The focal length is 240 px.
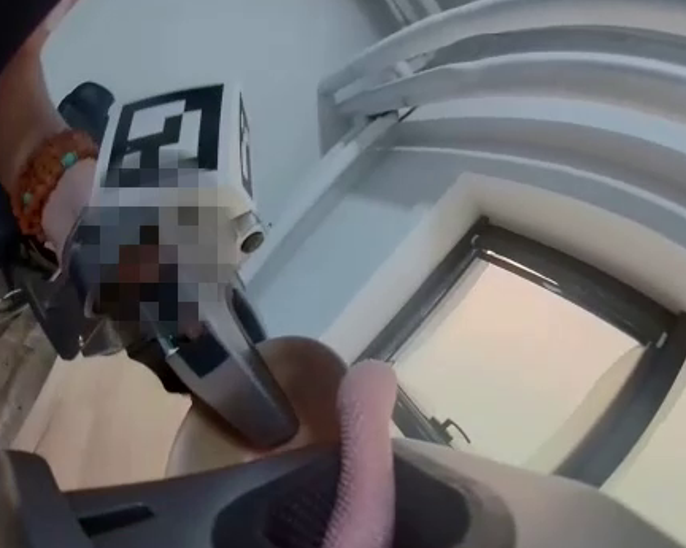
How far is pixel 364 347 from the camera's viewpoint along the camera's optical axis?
1.033 metres

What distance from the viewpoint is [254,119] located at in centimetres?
139.4

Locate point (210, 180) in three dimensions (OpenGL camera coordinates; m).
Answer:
(-0.056, 0.041, -0.097)

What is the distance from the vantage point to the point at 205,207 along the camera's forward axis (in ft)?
0.352

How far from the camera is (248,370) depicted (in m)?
0.104

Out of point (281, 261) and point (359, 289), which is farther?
point (281, 261)

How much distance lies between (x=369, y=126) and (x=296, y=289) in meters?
0.975

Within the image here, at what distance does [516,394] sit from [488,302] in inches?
15.24

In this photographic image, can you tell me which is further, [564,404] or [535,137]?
[535,137]

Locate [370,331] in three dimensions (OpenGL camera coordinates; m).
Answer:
(0.119, -0.246, -1.007)

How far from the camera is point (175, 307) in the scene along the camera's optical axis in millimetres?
99

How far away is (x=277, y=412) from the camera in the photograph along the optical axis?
106 mm

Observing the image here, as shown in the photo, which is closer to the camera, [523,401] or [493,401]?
[523,401]

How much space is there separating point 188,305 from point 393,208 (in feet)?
3.464

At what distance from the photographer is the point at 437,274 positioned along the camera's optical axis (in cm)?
102.1

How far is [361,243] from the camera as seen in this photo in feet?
3.504

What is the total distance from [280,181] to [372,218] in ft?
2.724
